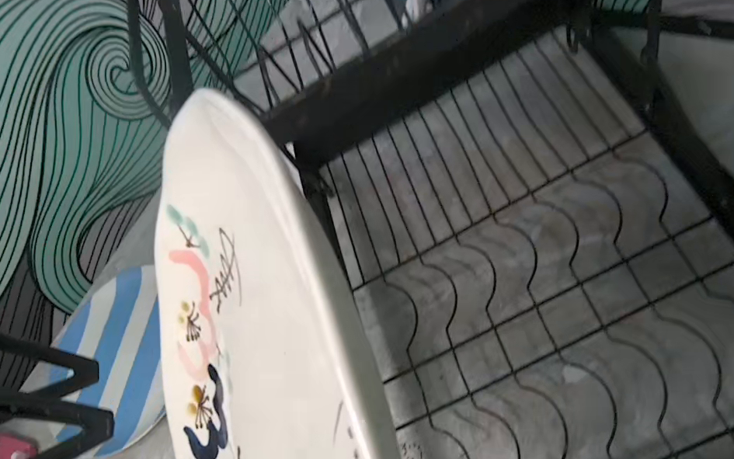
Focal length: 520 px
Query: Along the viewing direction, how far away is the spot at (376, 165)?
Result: 53.2 centimeters.
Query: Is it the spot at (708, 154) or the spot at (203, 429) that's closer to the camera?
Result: The spot at (203, 429).
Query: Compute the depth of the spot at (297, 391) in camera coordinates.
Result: 13.8 centimeters.
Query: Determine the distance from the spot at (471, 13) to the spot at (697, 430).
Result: 27.7 centimeters.
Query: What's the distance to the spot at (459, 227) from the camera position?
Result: 45.6 centimeters.
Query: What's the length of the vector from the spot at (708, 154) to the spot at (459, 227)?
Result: 19.0 centimeters.
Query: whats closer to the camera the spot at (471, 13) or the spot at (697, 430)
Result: The spot at (471, 13).
